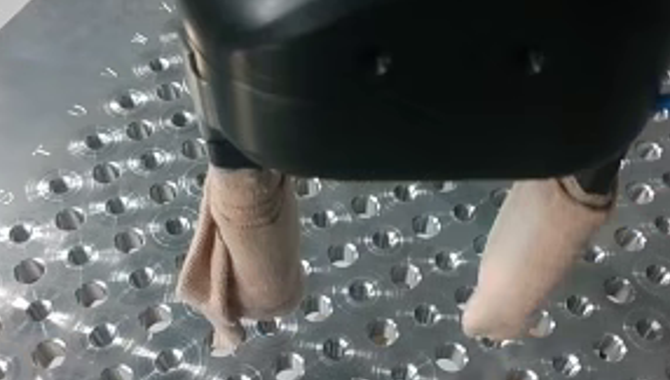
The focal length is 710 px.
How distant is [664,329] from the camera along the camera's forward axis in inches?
7.88

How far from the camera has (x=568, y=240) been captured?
0.418 ft

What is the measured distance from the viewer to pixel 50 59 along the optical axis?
0.866 ft

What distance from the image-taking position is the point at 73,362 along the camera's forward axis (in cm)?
19.1

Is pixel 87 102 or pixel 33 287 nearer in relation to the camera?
pixel 33 287

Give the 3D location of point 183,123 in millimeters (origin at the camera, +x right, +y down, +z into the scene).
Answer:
(-52, -23, 248)

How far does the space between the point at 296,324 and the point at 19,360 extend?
0.074 meters

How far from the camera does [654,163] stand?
9.44 inches

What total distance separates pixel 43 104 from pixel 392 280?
0.445 feet

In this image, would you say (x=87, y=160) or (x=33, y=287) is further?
(x=87, y=160)

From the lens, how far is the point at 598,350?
0.645 ft

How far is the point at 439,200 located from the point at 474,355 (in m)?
0.055

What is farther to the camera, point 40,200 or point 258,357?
point 40,200

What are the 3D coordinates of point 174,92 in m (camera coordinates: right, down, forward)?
(-0.057, -0.034, 0.258)

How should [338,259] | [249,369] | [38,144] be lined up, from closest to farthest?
[249,369]
[338,259]
[38,144]

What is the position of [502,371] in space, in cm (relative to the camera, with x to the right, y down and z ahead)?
(4.6, 5.0, 19.1)

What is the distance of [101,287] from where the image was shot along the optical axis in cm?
20.5

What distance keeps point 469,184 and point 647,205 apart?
0.058 meters

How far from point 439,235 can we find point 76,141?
0.123m

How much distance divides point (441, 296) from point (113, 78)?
0.141 metres

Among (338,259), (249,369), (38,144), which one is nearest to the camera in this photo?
(249,369)

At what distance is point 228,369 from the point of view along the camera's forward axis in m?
0.190

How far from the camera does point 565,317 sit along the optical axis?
20.2cm
